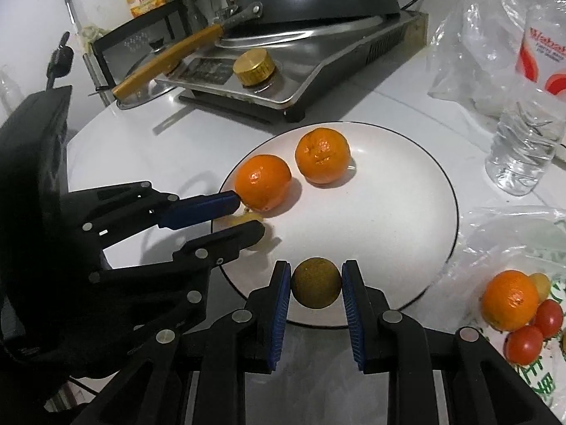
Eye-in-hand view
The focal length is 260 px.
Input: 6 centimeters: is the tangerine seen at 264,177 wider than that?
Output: Nope.
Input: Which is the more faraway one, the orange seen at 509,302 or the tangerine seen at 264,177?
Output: I think the tangerine.
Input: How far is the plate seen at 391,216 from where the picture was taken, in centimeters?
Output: Looks like 19 centimeters.
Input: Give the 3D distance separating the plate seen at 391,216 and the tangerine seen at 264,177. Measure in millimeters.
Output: Just about 98 millimeters.
